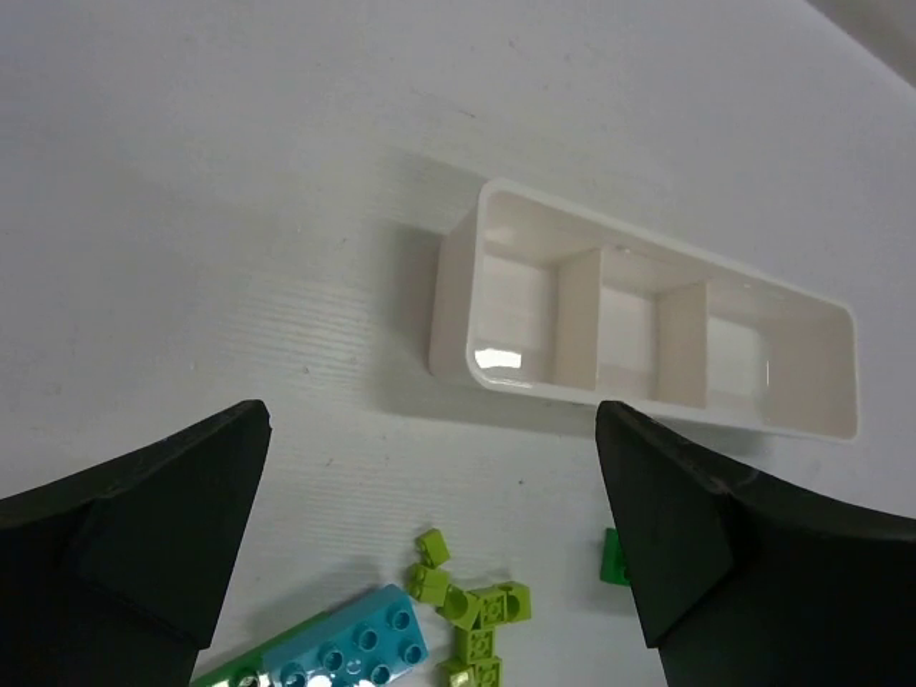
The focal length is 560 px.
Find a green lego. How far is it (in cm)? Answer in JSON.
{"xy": [431, 543], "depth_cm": 27.7}
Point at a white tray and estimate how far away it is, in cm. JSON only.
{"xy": [567, 304], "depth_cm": 32.7}
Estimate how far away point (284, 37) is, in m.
0.279
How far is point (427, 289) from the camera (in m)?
0.300
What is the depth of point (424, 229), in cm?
30.4
